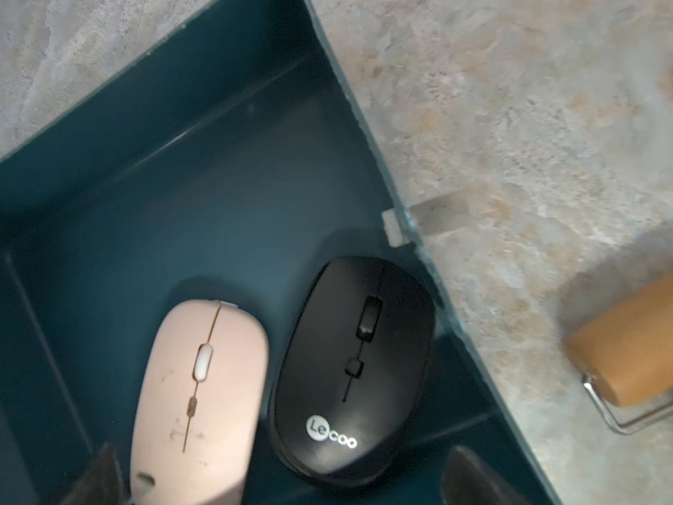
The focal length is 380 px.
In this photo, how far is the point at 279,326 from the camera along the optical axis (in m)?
0.19

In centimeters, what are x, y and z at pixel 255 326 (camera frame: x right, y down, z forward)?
(-3.8, 3.2, 17.5)

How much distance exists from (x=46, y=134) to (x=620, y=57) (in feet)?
0.78

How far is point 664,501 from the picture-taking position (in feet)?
0.58

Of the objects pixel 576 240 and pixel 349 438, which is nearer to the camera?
pixel 349 438

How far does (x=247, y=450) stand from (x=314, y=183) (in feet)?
0.39

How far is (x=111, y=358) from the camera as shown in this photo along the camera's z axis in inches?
7.57

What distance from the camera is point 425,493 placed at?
0.16 meters

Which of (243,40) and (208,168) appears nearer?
(243,40)

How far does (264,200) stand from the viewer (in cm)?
18.7

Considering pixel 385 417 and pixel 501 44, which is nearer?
pixel 385 417

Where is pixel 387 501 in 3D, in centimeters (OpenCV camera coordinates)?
(2.0, 9.5, 16.0)

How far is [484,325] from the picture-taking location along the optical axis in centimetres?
18.1

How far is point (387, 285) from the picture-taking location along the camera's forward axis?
16.5 cm

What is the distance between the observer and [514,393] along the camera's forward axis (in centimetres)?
18.1

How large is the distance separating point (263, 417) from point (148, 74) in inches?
6.08

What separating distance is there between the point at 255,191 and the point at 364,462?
0.12 m

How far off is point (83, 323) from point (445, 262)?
0.19 meters

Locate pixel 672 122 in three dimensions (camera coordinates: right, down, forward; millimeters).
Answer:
(135, -49, 173)

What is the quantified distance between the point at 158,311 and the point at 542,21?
0.716 feet

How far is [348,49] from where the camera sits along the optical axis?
183mm
